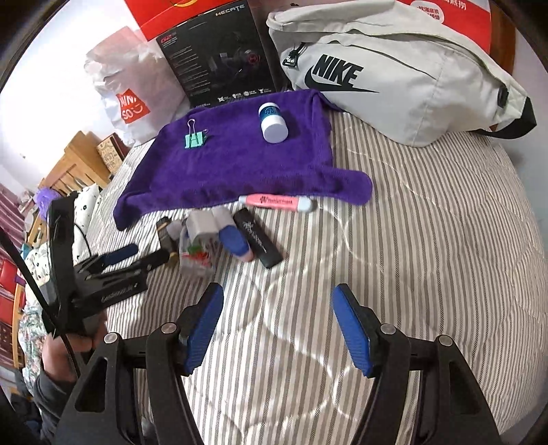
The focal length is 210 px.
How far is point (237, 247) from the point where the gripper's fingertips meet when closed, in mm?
79

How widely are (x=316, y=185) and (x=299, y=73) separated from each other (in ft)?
0.818

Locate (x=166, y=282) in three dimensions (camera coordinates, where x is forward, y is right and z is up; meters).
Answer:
(0.233, -0.141, -0.063)

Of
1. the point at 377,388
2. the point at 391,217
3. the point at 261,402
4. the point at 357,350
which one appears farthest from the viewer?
the point at 391,217

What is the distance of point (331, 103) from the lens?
0.965 ft

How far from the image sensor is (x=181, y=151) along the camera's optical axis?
1.153 feet

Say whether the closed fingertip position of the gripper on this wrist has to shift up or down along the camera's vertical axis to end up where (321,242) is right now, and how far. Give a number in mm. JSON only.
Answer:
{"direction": "up", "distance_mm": 26}

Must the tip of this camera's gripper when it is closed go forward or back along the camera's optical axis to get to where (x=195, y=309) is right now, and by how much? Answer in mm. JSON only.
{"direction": "back", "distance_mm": 42}

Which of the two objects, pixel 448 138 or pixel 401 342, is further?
pixel 448 138

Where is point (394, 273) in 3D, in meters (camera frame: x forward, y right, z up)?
(0.178, 0.111, -0.040)

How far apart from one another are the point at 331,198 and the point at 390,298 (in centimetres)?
12.4

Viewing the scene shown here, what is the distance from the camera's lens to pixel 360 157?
9.91 inches

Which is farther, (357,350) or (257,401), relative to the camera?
(257,401)

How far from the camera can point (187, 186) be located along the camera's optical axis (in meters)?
0.247

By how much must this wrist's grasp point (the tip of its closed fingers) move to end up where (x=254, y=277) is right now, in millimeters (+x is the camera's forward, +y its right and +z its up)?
(81, -25, -10)

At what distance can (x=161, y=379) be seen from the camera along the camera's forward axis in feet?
0.153

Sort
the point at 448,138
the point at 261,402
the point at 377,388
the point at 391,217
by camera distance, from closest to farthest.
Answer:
the point at 377,388 < the point at 261,402 < the point at 391,217 < the point at 448,138

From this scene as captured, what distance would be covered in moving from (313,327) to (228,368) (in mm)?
93

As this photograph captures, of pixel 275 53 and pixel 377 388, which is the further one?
pixel 275 53

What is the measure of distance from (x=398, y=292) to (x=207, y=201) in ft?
0.800

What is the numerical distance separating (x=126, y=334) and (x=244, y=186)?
0.259m

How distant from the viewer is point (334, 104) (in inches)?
11.59

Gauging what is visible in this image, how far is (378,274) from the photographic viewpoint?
18.2 cm

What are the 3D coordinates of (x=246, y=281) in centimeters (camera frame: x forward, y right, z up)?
(21.0, -3.3, -5.1)

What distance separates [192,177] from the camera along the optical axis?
303mm

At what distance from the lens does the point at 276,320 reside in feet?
0.604

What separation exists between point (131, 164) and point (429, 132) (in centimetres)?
61.2
